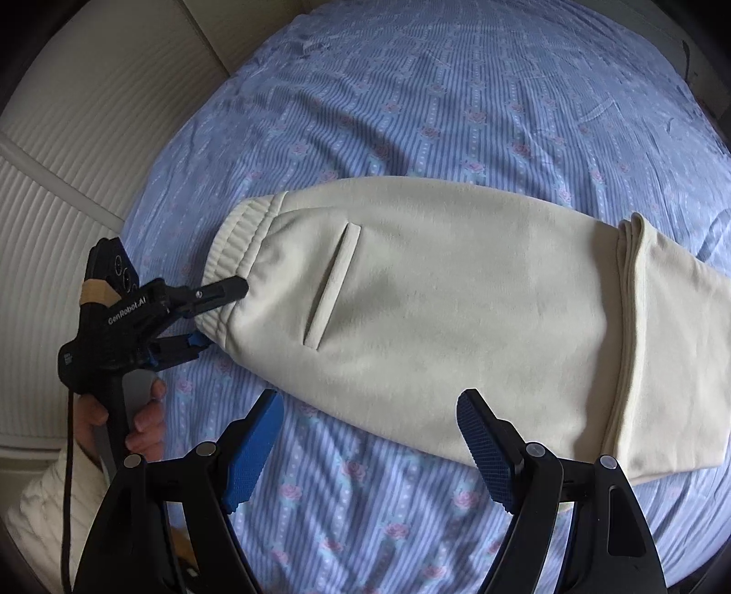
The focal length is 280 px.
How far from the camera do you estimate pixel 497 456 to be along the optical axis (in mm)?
75

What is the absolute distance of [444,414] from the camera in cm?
18.9

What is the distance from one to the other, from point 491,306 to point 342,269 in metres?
0.117

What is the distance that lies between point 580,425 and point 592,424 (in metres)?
0.014

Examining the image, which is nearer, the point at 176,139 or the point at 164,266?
the point at 164,266

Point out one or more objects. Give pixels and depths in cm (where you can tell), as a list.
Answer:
- ribbed waistband (229, 242): 21.3 cm
- cream sleeve (41, 503)
- white ribbed panel (69, 160)

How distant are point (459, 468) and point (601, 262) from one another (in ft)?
0.732

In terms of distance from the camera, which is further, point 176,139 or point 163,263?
point 176,139

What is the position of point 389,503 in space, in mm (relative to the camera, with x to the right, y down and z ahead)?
(17, 161, 199)

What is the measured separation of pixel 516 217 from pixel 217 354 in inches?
12.22

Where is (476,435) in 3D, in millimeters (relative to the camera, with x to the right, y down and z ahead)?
(41, 46, 95)

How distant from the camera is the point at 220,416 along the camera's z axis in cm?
24.2

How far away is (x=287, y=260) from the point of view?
0.210 metres

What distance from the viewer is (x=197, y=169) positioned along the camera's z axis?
0.331 meters

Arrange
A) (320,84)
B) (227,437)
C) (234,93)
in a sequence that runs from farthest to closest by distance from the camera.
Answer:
(234,93)
(320,84)
(227,437)

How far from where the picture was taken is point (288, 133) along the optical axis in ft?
0.988

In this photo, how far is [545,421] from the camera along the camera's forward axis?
177 mm

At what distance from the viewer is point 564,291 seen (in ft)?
0.636
